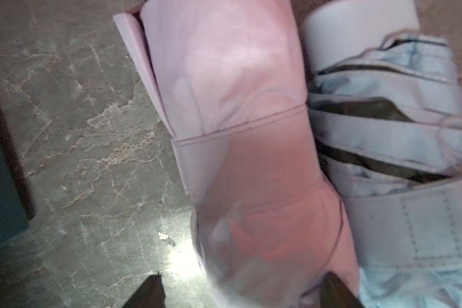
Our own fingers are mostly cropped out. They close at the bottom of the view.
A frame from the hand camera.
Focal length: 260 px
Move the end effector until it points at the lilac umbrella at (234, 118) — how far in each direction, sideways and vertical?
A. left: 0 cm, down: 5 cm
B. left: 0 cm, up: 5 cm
B.
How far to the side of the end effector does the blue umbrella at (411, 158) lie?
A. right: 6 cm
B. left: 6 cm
A.
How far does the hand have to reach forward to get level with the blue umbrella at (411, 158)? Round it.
2 cm
